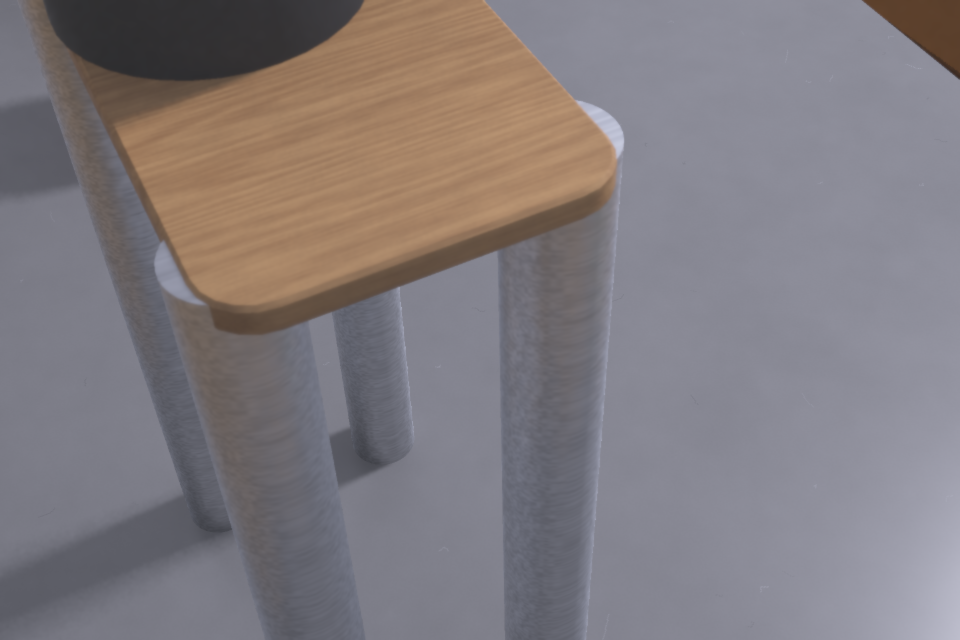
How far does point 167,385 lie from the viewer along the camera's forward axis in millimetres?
447

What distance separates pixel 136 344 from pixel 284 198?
0.671ft

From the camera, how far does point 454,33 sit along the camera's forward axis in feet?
0.94

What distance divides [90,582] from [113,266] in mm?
156

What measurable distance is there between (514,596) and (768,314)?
0.26 m

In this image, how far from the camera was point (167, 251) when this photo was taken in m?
0.24

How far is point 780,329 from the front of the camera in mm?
582

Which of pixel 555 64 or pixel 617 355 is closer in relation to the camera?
pixel 617 355

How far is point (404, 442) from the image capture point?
53.2 centimetres

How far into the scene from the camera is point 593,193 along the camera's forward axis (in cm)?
25.1

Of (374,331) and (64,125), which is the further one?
(374,331)

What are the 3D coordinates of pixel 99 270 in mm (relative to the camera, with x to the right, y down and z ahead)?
(-184, -24, 618)

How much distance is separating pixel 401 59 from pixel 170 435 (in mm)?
236

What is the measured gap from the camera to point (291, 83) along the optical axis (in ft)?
0.90

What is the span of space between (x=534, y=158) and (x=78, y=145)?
0.17 m

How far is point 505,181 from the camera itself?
9.92 inches

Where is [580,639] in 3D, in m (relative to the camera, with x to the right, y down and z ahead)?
(0.031, 0.100, 0.399)

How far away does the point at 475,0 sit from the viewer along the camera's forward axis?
295 mm

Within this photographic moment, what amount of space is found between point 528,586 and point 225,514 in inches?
7.07

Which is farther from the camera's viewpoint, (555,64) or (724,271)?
(555,64)

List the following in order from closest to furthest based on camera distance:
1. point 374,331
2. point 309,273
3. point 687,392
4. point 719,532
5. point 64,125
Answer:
point 309,273
point 64,125
point 374,331
point 719,532
point 687,392

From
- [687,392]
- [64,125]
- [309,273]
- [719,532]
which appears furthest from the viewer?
[687,392]

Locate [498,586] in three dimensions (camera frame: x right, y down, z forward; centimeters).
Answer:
(0.7, 10.3, 49.5)
